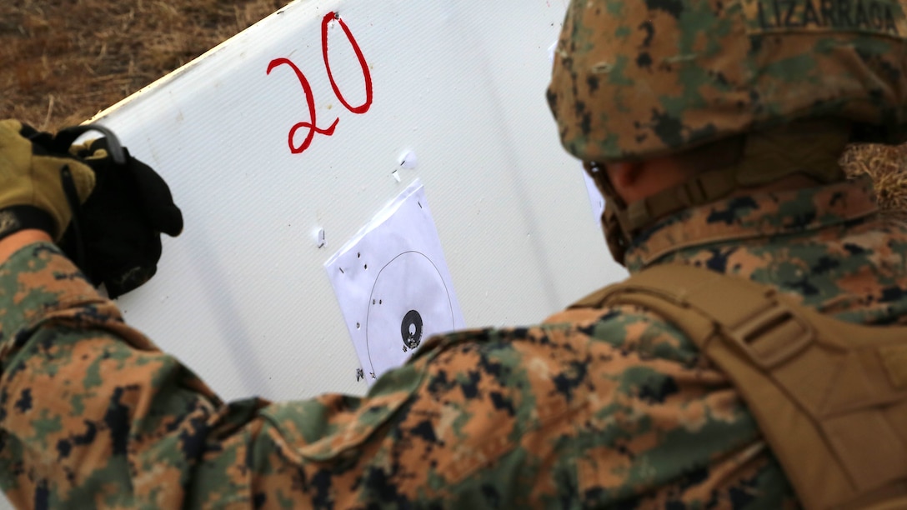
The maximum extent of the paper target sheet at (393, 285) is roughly 0.27 metres.
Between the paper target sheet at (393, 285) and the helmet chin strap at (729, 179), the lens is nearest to the helmet chin strap.
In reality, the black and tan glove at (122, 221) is 0.11 metres wide.
